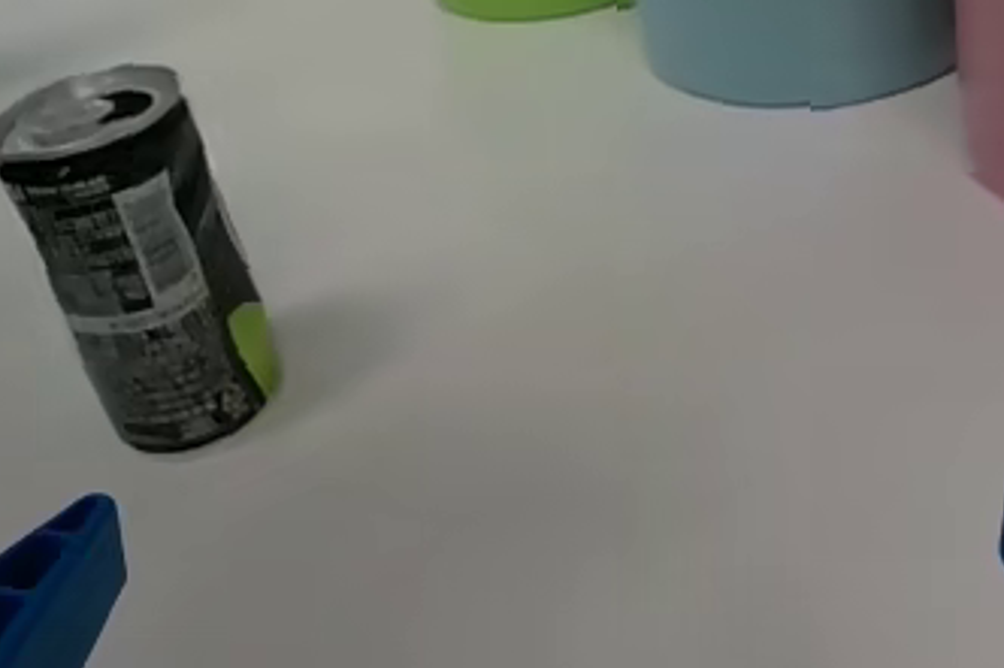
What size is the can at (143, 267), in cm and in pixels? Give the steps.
Actual span ≈ 11.2 cm
Endpoints: (68, 79), (213, 441)
Span in the image = sqrt((213 - 68)^2 + (441 - 79)^2) = 390 px
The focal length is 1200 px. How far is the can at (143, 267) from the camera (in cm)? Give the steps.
Depth = focal length * actual span / span in the image = 1200 * 11.2 / 390 = 34.5 cm
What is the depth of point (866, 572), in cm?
27.1
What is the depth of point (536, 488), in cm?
31.2
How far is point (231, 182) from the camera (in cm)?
49.6
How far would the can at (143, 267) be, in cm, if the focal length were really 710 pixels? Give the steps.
Depth = focal length * actual span / span in the image = 710 * 11.2 / 390 = 20.4 cm
